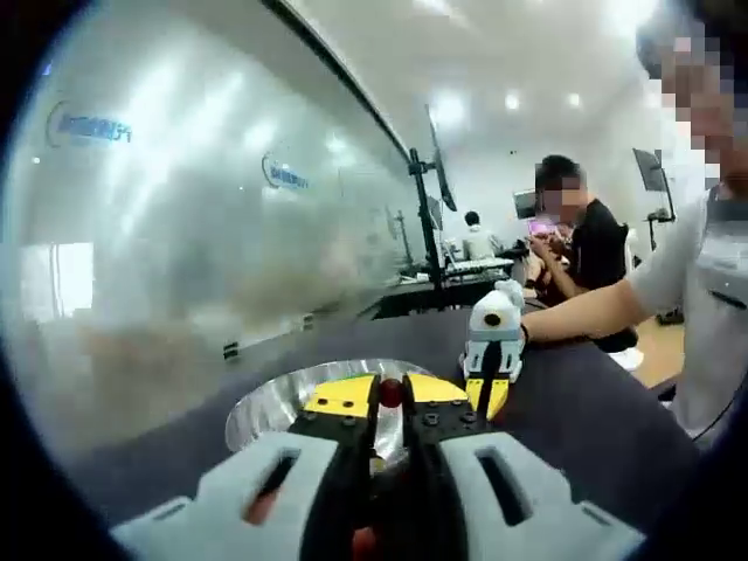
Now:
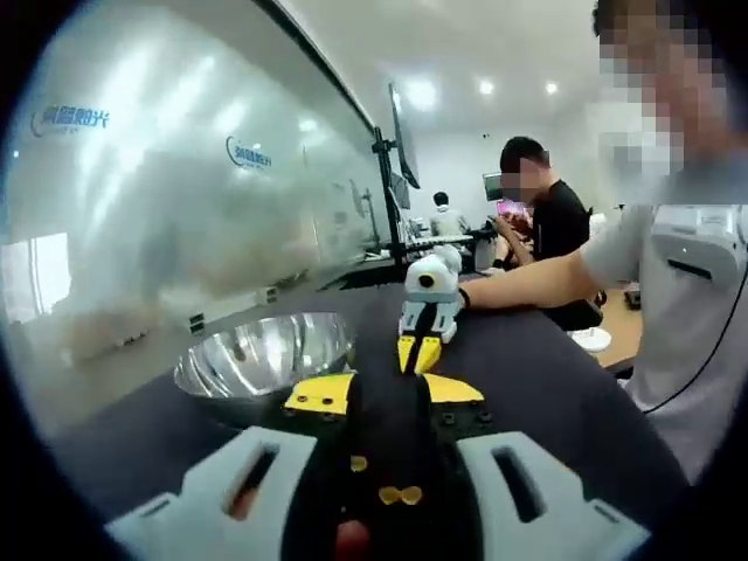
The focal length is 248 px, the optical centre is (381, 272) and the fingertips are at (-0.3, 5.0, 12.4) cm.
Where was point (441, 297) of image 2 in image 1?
[505, 335]
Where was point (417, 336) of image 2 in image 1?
[485, 378]
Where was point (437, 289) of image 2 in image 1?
[502, 327]
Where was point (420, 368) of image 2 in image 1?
[491, 413]
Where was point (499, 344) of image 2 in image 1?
[560, 379]
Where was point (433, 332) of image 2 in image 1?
[500, 373]
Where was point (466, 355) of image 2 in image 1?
[530, 393]
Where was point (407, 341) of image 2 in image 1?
[475, 384]
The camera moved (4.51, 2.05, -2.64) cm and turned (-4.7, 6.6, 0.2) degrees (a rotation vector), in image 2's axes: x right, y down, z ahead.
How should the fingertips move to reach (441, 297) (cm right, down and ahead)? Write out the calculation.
Match in image 1: (505, 335)
Lens distortion: too large to triangulate
Depth by eye ~ 36.8 cm
Right of the camera ~ 9.1 cm
Down from the camera ~ 3.8 cm
Offset = (right, down, depth) - fingertips = (9.1, 3.8, 36.8) - (-0.3, 5.0, 12.4) = (9.4, -1.2, 24.4) cm
Between the fingers? no
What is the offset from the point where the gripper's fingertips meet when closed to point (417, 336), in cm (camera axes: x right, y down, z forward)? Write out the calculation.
Match in image 1: (485, 378)
Lens distortion: too large to triangulate
Depth by eye ~ 34.6 cm
Right of the camera ~ 5.2 cm
Down from the camera ~ 9.2 cm
Offset = (right, down, depth) - fingertips = (5.2, 9.2, 34.6) - (-0.3, 5.0, 12.4) = (5.5, 4.2, 22.2) cm
Between the fingers? no
